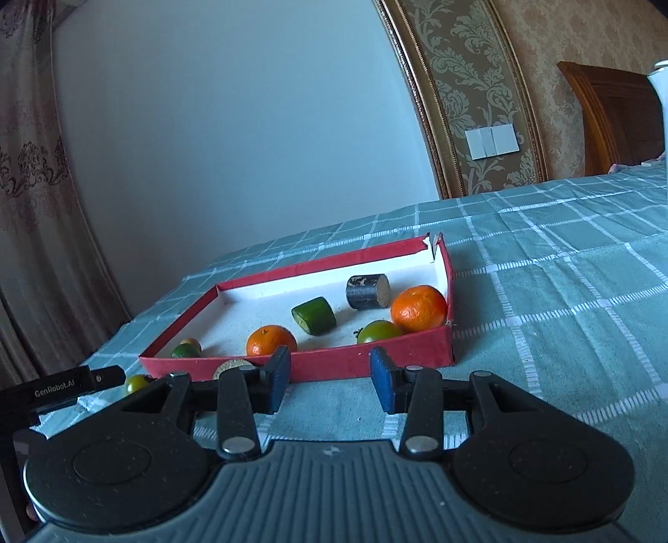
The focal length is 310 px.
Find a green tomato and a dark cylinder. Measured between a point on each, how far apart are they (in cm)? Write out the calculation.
Green tomato: pixel (377, 331), depth ≈ 21.8 cm
Dark cylinder: pixel (367, 291), depth ≈ 29.2 cm
Difference in the image plane ≈ 2.5 cm
Depth difference = 29.2 − 21.8 = 7.4 cm
Total distance = √(difference in the image plane² + depth difference²) = √(2.5² + 7.4²) = 7.8 cm
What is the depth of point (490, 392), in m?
0.073
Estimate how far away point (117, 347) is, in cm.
44.6
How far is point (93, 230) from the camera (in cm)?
96.2
